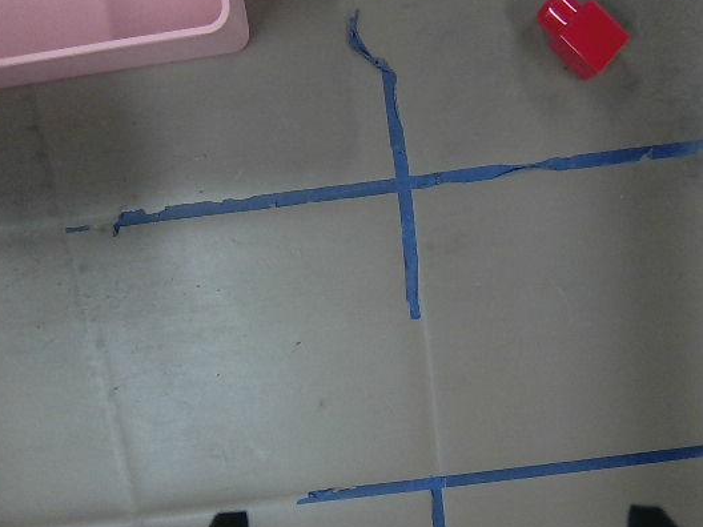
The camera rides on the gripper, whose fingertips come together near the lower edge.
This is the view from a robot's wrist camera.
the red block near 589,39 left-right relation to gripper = Right
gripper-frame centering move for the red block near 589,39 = 4.7 in right / 7.9 in up
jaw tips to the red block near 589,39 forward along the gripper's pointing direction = 10.6 in
